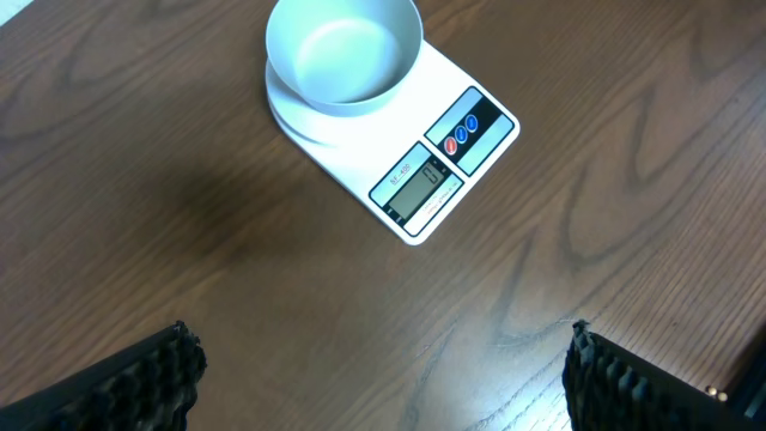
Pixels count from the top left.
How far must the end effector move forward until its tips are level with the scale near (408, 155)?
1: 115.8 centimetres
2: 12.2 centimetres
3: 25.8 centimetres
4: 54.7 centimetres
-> 3
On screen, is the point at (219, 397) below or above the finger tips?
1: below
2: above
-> 1
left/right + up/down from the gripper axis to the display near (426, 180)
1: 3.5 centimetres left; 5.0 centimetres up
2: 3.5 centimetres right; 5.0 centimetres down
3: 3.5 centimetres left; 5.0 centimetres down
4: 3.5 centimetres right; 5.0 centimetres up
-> 2
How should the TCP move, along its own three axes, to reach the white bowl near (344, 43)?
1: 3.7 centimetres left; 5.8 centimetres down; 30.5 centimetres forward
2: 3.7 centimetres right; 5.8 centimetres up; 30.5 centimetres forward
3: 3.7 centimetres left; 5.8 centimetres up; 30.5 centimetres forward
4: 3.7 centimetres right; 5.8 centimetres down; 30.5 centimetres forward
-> 3
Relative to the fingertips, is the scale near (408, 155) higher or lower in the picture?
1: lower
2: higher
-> 2
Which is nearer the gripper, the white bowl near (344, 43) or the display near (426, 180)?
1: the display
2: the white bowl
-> 1
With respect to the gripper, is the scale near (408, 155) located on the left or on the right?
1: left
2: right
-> 2
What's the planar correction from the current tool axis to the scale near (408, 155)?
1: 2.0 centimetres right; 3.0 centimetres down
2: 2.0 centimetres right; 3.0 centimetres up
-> 1
